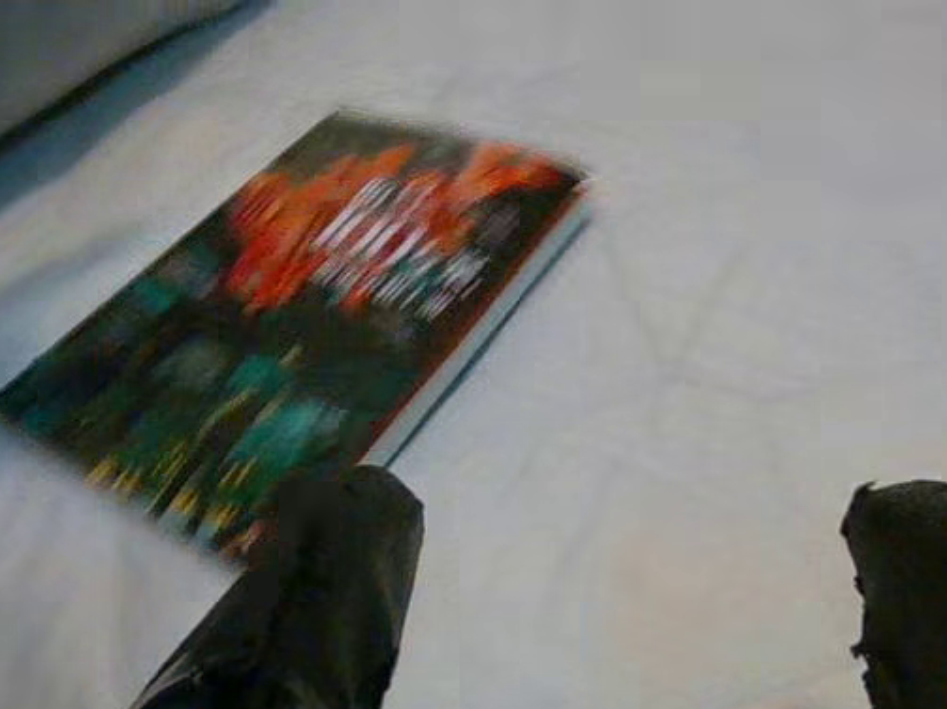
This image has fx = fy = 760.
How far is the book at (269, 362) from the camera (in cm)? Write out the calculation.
True size ≈ 20.2 cm
Opposite edges: (116, 492), (524, 147)
Size in the image = √((524 − 116)² + (492 − 147)²) = 534 px
Distance from the camera = focal length × true size ÷ size in the image = 760 × 20.2 ÷ 534 = 28.7 cm
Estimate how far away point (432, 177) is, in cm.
31.0
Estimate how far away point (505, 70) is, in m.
0.380
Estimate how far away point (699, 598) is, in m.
0.216
